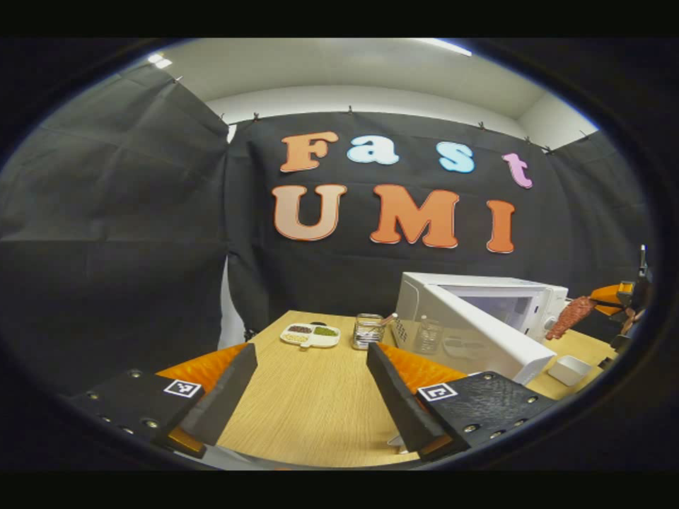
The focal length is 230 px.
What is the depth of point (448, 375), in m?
0.088
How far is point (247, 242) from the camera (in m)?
1.061
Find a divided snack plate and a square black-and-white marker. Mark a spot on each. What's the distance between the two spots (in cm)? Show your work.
Divided snack plate: at (300, 334), depth ≈ 64.2 cm
Square black-and-white marker: at (438, 391), depth ≈ 6.9 cm
Offset in the image plane ≈ 21.0 cm
Depth offset = 64.2 − 6.9 = 57.3 cm
Total distance = √(offset in the image plane² + depth offset²) = √(21.0² + 57.3²) = 61.0 cm
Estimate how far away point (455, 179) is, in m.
0.788
